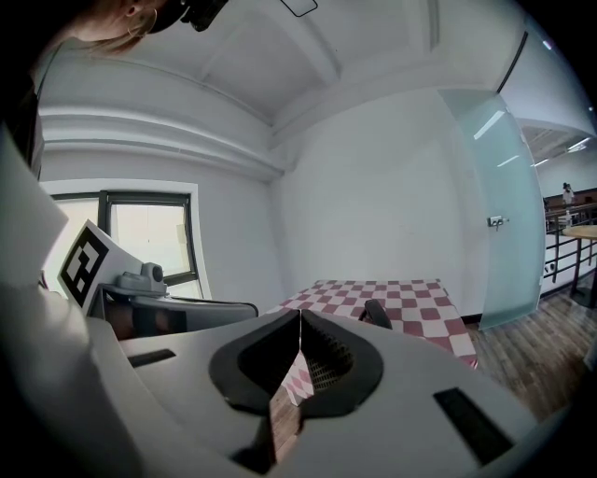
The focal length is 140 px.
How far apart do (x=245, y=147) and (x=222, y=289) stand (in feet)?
4.71

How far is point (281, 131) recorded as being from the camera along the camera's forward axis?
1917mm

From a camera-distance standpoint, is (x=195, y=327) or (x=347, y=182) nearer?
(x=195, y=327)

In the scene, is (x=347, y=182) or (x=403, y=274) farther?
(x=347, y=182)

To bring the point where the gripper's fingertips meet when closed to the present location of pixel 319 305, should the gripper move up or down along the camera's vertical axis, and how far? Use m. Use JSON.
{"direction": "down", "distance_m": 0.277}

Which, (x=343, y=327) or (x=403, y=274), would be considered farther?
(x=403, y=274)

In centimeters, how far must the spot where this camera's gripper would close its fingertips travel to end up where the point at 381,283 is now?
86.2

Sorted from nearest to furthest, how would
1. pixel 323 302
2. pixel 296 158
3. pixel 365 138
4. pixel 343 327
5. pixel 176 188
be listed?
pixel 343 327
pixel 323 302
pixel 176 188
pixel 365 138
pixel 296 158

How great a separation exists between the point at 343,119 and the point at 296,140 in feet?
2.24

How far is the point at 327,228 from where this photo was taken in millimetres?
1567

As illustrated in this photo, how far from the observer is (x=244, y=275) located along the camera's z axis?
59.33 inches

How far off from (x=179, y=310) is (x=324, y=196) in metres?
1.61

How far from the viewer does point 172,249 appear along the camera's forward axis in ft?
3.83

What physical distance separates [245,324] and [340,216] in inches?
59.32

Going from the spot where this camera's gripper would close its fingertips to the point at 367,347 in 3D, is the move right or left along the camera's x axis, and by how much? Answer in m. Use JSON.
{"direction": "right", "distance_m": 0.037}

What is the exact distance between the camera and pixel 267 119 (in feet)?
6.48

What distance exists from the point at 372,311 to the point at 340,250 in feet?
3.62

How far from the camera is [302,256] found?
1.78 metres

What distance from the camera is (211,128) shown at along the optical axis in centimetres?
88.5

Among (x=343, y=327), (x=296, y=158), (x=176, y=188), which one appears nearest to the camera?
(x=343, y=327)

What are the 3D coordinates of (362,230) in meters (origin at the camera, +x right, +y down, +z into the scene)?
(0.638, -0.091, 1.362)

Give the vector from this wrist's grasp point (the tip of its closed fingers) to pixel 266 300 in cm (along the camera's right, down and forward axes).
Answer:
(-42.1, 73.2, 159.9)

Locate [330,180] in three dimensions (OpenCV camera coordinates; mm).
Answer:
(347, -654, 1494)

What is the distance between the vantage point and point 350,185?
138.1 centimetres

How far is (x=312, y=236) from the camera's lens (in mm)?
1679

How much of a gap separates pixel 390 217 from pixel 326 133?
1.24m

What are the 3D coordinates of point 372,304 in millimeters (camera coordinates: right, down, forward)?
(276, 248, 471)
